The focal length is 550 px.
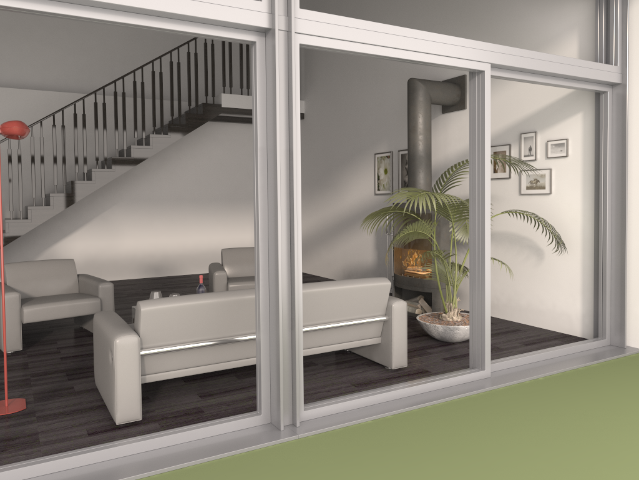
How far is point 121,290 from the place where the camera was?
7.99 meters

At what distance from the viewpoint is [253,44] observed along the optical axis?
3.09 meters

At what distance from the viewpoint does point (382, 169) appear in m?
7.65

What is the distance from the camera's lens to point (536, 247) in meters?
5.48

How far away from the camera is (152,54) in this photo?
1025cm

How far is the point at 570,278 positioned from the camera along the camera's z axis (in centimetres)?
515

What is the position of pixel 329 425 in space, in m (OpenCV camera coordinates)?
(0.06, 1.16, 3.11)

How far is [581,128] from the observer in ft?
16.4

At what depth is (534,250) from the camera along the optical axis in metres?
5.50

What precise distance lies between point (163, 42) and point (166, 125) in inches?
106

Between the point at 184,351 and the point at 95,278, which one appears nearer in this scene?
the point at 184,351

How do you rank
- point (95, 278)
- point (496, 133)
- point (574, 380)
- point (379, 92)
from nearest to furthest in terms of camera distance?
point (574, 380)
point (95, 278)
point (496, 133)
point (379, 92)

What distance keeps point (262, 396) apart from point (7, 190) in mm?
6894

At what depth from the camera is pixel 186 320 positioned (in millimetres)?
3339

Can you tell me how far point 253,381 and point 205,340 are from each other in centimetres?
68

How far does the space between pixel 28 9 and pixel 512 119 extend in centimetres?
459

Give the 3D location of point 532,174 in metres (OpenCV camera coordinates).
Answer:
(2.11, -0.44, 5.48)

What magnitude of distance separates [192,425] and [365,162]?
5557mm

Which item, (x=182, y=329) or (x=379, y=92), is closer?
(x=182, y=329)

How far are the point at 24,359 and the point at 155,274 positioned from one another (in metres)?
4.86

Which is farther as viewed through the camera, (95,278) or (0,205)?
(95,278)

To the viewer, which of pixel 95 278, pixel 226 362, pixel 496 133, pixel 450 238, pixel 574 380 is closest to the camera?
pixel 226 362

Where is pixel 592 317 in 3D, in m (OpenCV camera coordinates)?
(2.46, 0.89, 4.97)
